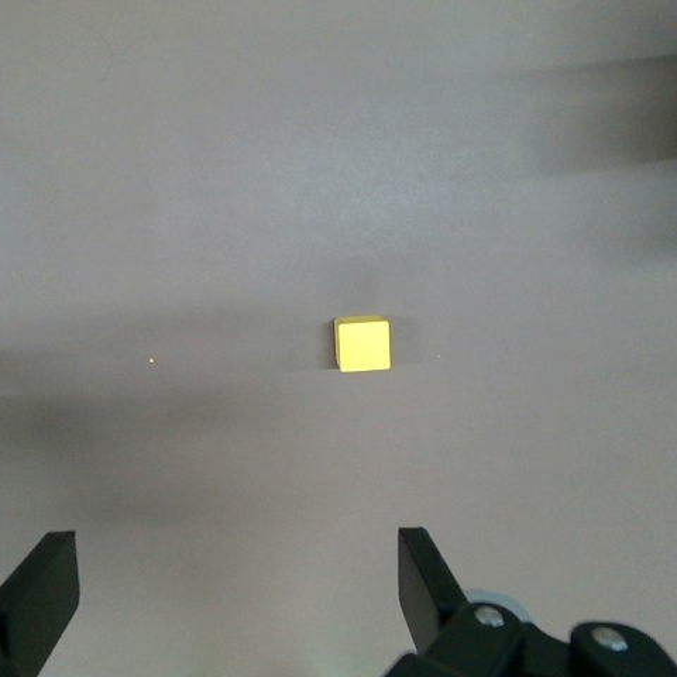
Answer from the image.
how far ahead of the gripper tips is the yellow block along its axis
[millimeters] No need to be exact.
383
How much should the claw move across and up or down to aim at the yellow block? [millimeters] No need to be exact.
100 to the right, then 18 up
